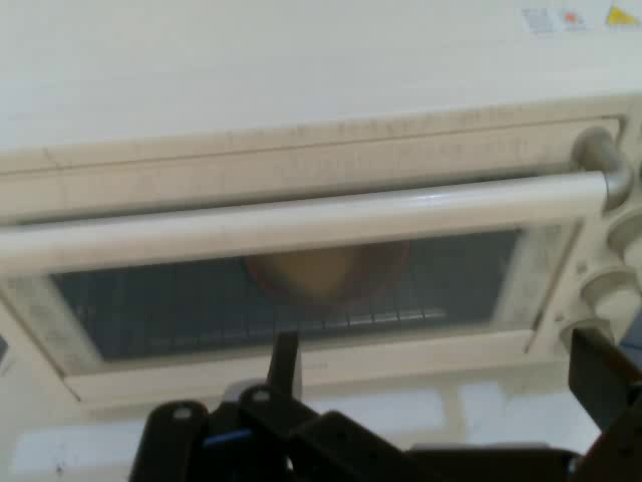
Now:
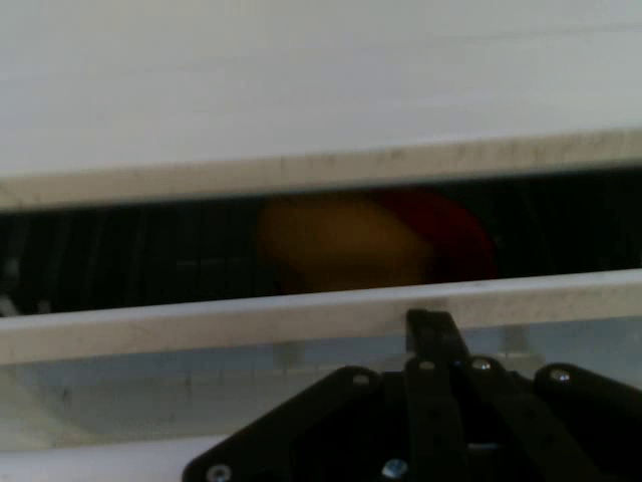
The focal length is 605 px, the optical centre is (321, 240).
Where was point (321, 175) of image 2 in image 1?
[254, 140]
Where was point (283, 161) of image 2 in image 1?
[229, 130]
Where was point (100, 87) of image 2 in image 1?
[109, 87]
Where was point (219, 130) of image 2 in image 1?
[188, 112]
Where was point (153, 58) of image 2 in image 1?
[144, 68]
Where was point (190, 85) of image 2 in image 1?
[169, 85]
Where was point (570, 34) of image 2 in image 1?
[419, 50]
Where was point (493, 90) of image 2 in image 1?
[365, 86]
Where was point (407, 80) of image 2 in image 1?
[312, 80]
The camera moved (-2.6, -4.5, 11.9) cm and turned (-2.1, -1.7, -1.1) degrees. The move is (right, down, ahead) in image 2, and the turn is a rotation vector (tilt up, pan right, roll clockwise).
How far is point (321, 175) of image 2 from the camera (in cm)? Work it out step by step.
Match in image 1: (254, 140)
Lens distortion: small
Without the rotation = (254, 140) rotated by (2.1, 1.7, 1.1) degrees = (274, 116)
Parallax in y = 116 − 175 = -59 px
Pixels from centre = 116 − 240 = -124 px
Depth = (focal length × move down − pixels from centre × move ahead) / parallax = (605 × (-4.5) − (-124) × 11.9) / (-59) = (-2722.5 − (-1475.6)) / (-59) = -1246.9 / (-59) = 21.1 cm
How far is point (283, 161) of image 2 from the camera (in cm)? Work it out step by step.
Match in image 1: (229, 130)
Lens distortion: small
Without the rotation = (229, 130) rotated by (2.1, 1.7, 1.1) degrees = (249, 106)
Parallax in y = 106 − 161 = -55 px
Pixels from centre = 106 − 240 = -134 px
Depth = (focal length × move down − pixels from centre × move ahead) / parallax = (605 × (-4.5) − (-134) × 11.9) / (-55) = (-2722.5 − (-1594.6)) / (-55) = -1127.9 / (-55) = 20.5 cm
